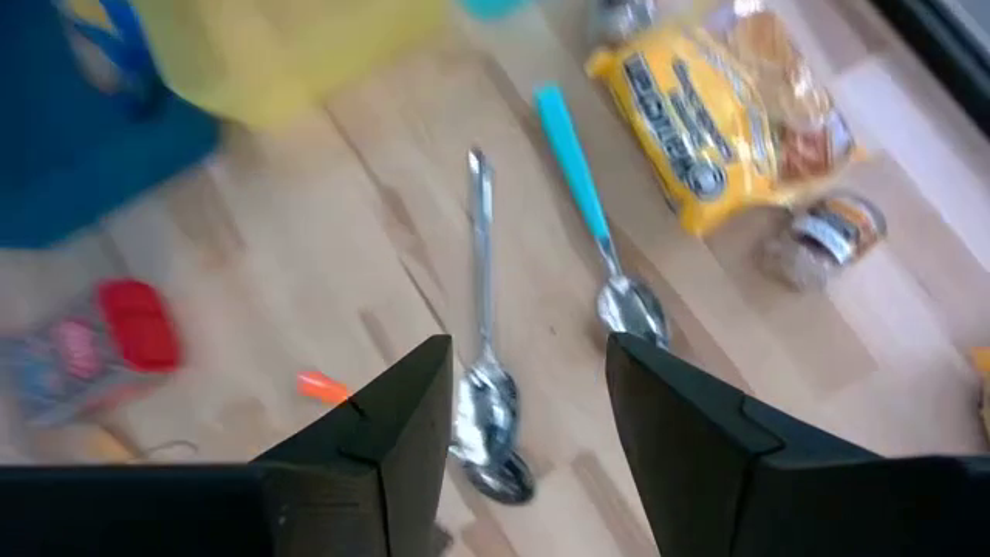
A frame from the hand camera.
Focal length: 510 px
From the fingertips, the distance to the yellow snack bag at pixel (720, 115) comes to 24.9 centimeters.
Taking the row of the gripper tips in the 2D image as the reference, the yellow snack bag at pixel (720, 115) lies above it.
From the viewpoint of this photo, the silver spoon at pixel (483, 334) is 33.1 centimeters away.
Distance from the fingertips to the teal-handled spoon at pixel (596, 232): 22.5 centimeters.
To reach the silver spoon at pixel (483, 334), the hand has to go left.
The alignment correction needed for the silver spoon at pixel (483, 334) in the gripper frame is 1.7 centimeters to the left and 9.8 centimeters down.
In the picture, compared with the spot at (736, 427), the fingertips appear higher.
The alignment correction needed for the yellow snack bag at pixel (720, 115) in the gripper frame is 12.3 centimeters to the right and 4.0 centimeters up.
